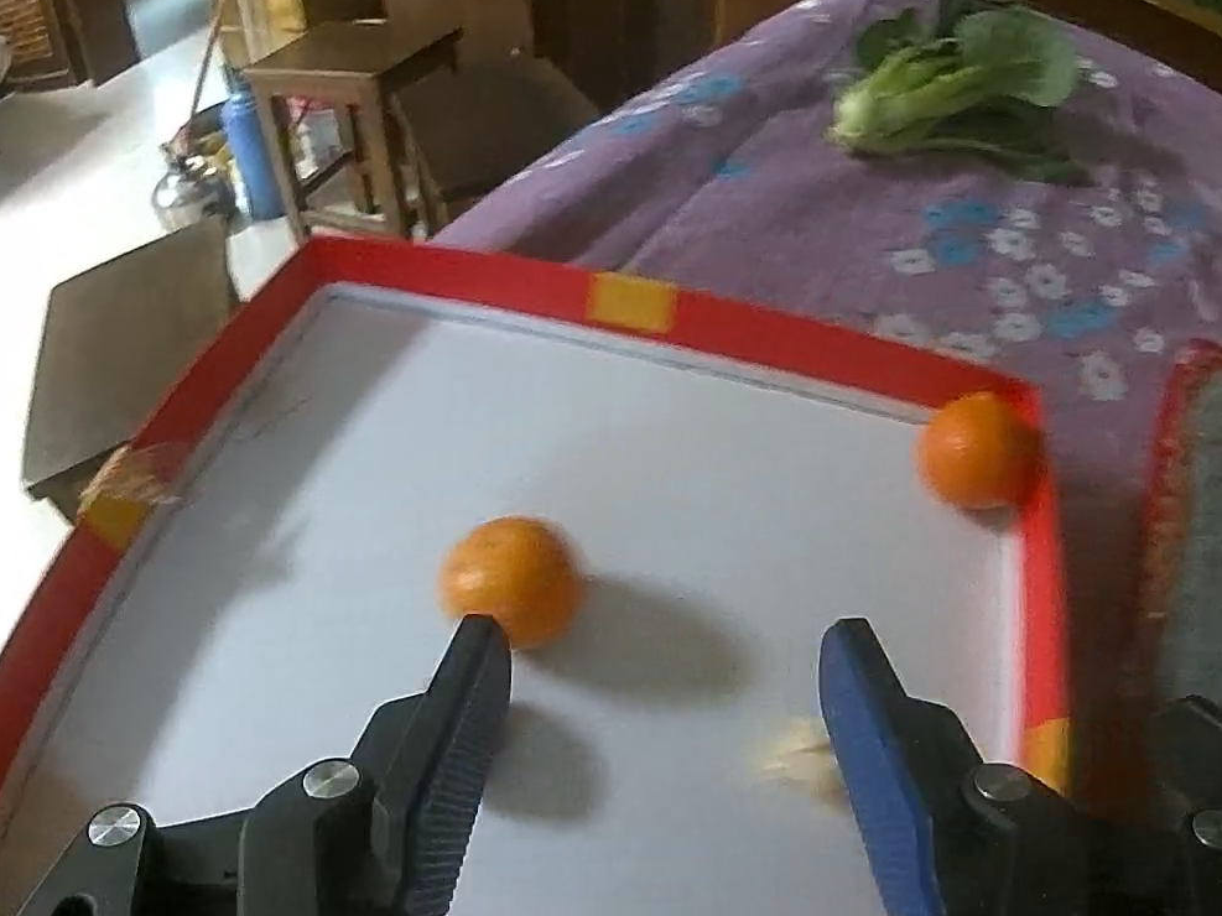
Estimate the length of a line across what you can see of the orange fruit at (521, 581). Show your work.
Real size ≈ 3.2 cm
Edges: (453, 547), (576, 609)
Size in the image = √((576 − 453)² + (609 − 547)²) = 138 px
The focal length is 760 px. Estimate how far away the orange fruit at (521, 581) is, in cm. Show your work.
Distance from the camera = focal length × real size / size in the image = 760 × 3.2 / 138 = 17.6 cm
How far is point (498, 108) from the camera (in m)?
1.033
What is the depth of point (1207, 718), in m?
0.104
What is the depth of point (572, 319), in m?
0.254
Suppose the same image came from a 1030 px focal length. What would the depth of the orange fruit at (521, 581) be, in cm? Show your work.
Distance from the camera = focal length × real size / size in the image = 1030 × 3.2 / 138 = 23.9 cm
